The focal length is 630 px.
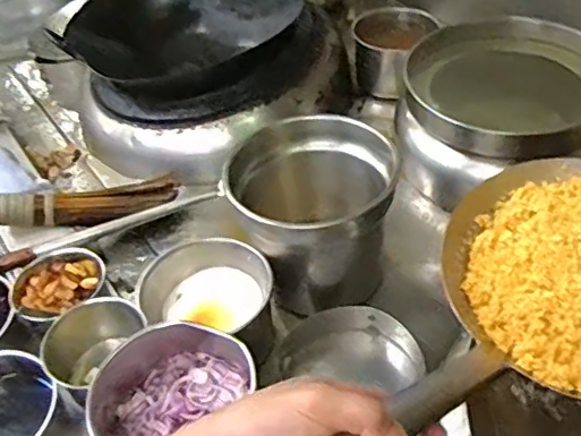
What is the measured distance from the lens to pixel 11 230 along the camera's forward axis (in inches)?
41.74

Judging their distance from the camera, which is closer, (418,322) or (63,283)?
(63,283)

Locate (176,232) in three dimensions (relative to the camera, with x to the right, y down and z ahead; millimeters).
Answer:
(-194, 25, 1084)

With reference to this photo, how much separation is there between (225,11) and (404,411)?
1.160 m

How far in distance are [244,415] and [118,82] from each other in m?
0.915

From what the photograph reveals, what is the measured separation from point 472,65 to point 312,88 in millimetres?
290

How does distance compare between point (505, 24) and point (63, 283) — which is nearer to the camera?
point (63, 283)

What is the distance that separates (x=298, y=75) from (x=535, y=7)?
50.5cm

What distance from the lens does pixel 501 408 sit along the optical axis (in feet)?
2.008

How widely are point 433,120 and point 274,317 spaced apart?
0.411m

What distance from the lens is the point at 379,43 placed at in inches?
49.92

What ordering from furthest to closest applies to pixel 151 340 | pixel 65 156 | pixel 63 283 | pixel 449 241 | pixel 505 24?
1. pixel 65 156
2. pixel 505 24
3. pixel 63 283
4. pixel 151 340
5. pixel 449 241

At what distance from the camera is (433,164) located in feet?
3.605

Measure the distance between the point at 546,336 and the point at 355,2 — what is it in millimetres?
1207

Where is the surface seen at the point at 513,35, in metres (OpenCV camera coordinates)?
(0.389, -0.318, 1.082)

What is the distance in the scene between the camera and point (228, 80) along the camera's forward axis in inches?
44.45

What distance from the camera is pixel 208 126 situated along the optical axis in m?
1.148

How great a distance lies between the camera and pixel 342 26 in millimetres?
1481

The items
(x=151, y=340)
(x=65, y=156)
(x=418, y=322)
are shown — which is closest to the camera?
(x=151, y=340)

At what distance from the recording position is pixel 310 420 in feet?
1.179

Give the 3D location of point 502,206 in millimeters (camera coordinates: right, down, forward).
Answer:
(200, -11, 590)

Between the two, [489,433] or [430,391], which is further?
[489,433]

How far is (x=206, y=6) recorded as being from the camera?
1.374m
